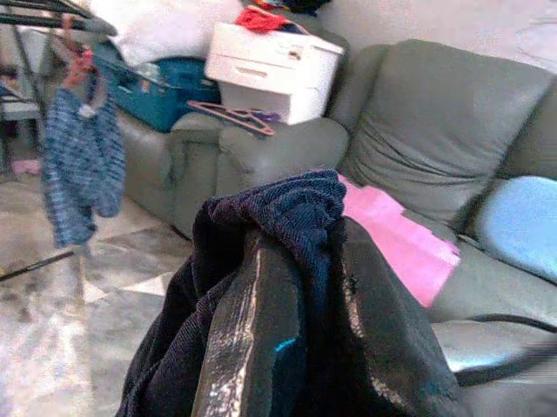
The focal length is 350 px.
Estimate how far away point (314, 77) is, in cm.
119.7
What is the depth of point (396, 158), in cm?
120.8
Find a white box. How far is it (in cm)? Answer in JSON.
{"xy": [274, 56], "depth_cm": 110.8}
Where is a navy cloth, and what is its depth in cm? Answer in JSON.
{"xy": [278, 208], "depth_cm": 7.4}
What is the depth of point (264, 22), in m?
1.119
